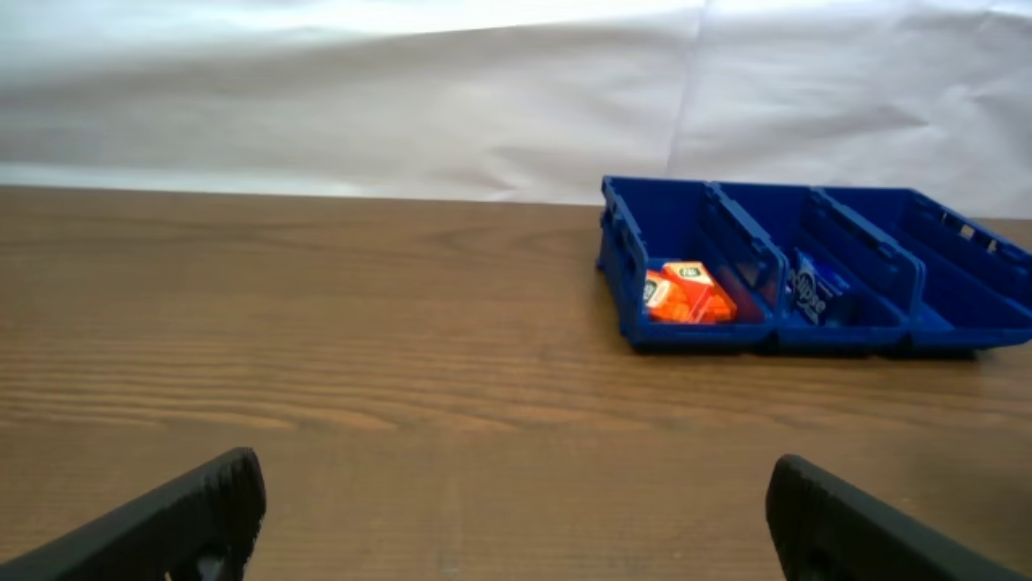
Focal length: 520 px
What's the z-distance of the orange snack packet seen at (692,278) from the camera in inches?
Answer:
15.7 inches
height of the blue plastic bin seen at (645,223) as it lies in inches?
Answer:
3.2 inches
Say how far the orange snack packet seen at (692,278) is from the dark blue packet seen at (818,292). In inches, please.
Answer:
4.0 inches
